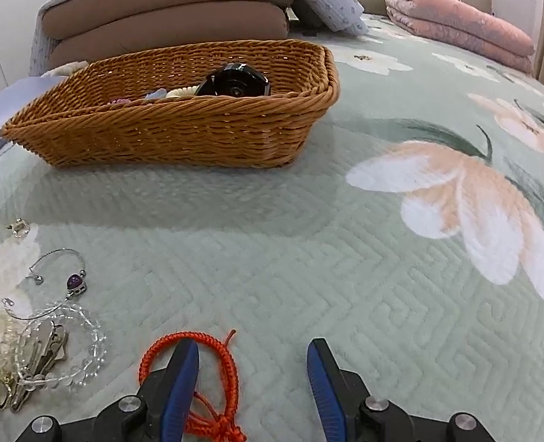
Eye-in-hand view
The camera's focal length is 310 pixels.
Seen from the camera, the point at (268,210) lies at a depth of 7 inches.
The point at (165,340) lies at roughly 5 inches from the camera.
Between the point at (165,340) and the point at (458,286), the distance is 6 inches.
The point at (426,191) is at a depth of 8 inches.
Taking depth into account, the point at (268,210) and the point at (426,191) are 4 inches apart.
Comparing the point at (370,256) with the point at (429,302), the nearer to the camera is the point at (429,302).
The point at (309,99) and the point at (429,302) are 5 inches apart.
